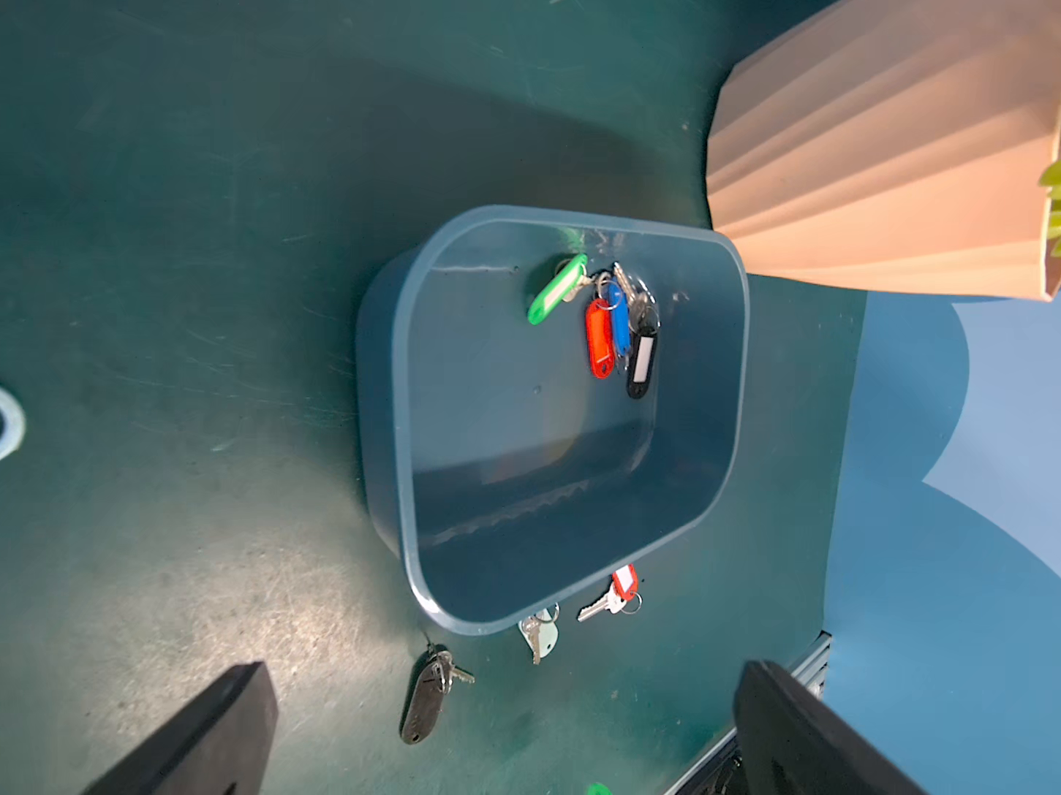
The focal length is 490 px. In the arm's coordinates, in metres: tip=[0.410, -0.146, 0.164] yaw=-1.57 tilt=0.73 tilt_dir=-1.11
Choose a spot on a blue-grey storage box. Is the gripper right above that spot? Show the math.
Blue-grey storage box: pixel (531, 476)
Spot straight below the gripper: (288, 461)
Error right in the image ≈ 0.135 m
Error up in the image ≈ -0.036 m
Image right, in the arm's axes = (cos(yaw), sin(yaw)) = (cos(-1.57), sin(-1.57)) = (0.001, -1.000)
Image up, in the arm's axes = (-sin(yaw), cos(yaw)) = (1.000, 0.001)
Move = error right · image right + error up · image up = 0.135 · (0.001, -1.000) + (-0.036) · (1.000, 0.001) = (-0.036, -0.135) m
Target = tip + move = (0.410, -0.146) + (-0.036, -0.135) = (0.374, -0.281) m
Distance to move = √((-0.036)² + (-0.135)²) = 0.140 m
Lined up (within 0.02 m)? 0.140 ≥ 0.02, so no
